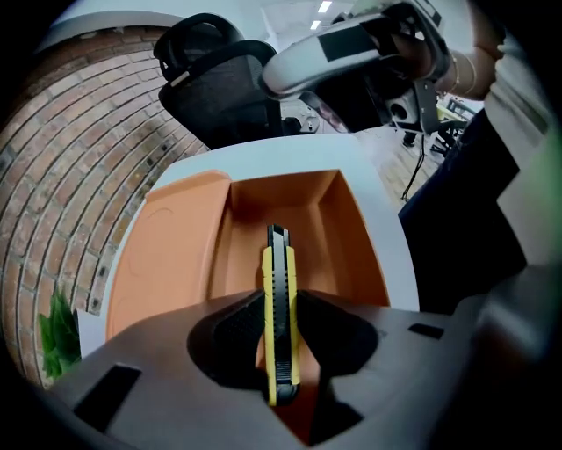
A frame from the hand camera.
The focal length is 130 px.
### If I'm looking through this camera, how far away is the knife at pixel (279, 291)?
103 mm.

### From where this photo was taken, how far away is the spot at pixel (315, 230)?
163 mm.

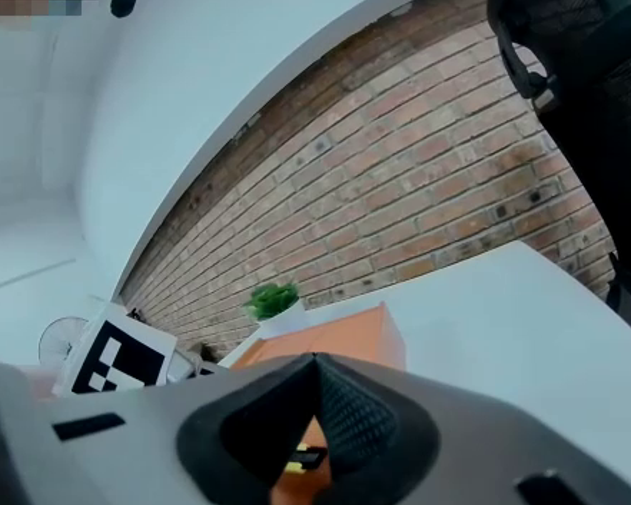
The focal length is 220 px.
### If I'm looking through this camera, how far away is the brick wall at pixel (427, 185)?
564 mm.

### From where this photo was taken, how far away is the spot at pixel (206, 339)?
1369 mm.

